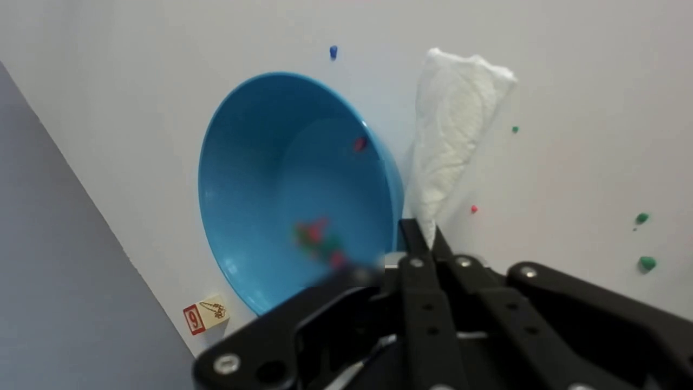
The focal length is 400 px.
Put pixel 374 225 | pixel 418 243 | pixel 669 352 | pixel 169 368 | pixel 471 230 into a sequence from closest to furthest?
1. pixel 669 352
2. pixel 418 243
3. pixel 471 230
4. pixel 374 225
5. pixel 169 368

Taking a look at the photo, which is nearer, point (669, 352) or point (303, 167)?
point (669, 352)

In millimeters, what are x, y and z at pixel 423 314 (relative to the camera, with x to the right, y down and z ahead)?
(18, 28, 94)

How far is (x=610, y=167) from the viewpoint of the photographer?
211 millimetres

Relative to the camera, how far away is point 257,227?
0.329 m

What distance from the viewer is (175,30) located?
40.3 cm

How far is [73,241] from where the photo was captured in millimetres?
509

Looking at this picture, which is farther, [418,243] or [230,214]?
[230,214]

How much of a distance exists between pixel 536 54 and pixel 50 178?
625 mm

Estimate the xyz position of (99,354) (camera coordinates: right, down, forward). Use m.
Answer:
(-0.270, 0.171, 0.431)

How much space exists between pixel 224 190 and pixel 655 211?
0.910 feet

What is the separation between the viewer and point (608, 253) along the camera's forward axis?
8.59 inches

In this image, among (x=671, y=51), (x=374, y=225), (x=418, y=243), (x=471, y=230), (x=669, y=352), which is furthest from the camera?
(x=374, y=225)

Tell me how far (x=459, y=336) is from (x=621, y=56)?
185 millimetres

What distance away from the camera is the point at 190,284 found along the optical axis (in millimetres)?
464

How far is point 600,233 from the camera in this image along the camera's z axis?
8.61 inches

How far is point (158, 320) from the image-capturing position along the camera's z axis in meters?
0.496

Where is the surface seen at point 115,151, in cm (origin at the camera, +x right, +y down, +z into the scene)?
(-30.2, -5.8, 51.3)

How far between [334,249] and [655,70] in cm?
22.8

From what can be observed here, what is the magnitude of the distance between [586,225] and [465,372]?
0.182 metres

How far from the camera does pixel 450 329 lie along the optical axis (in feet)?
0.294

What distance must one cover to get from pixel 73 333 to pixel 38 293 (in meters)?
0.061

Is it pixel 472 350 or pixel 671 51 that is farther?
pixel 671 51
